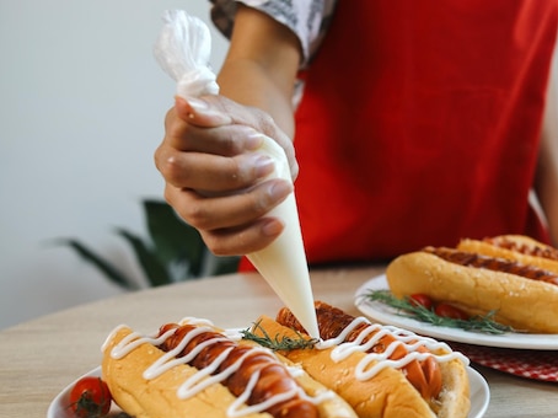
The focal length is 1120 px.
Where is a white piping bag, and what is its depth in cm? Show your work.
Position in the image: (200, 81)
Edge pixels: (171, 10), (318, 337)
Span in pixels = sqrt((318 - 171)^2 + (337 - 10)^2) = 359 px
Real span: about 23.2 cm
Distance from the camera = focal length * real span / span in pixels = 1120 * 23.2 / 359 = 72.4 cm
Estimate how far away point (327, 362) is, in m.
0.696
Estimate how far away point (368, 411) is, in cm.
65.1
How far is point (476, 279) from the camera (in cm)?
92.9
